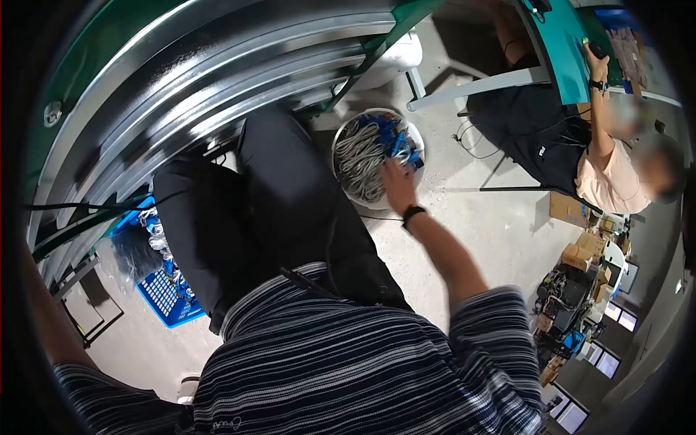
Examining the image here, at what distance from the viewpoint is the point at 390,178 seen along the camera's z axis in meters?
0.553

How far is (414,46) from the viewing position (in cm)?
50.0

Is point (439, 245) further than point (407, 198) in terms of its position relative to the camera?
No

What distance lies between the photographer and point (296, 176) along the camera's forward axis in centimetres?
37.1

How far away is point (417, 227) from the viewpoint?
48.8cm

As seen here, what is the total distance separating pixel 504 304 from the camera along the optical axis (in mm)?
235

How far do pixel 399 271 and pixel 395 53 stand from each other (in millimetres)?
1010

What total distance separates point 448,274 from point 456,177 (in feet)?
2.933

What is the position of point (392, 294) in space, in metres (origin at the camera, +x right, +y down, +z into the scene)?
(0.057, 0.133, 0.379)

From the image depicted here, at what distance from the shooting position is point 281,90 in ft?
1.136

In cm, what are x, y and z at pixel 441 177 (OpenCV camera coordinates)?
(42.0, -21.7, 109.2)

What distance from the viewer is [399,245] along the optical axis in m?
1.114

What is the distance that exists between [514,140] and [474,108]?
30.8 centimetres

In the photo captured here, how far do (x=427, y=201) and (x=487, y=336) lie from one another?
3.098 ft

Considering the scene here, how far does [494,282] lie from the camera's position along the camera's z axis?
1.459m

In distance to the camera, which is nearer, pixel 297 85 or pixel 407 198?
pixel 297 85

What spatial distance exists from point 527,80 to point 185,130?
0.773m

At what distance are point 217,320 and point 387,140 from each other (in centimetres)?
60.6

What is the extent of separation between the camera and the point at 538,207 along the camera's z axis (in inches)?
58.70

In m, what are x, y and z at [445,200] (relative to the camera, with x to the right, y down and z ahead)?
(0.451, -0.104, 1.123)
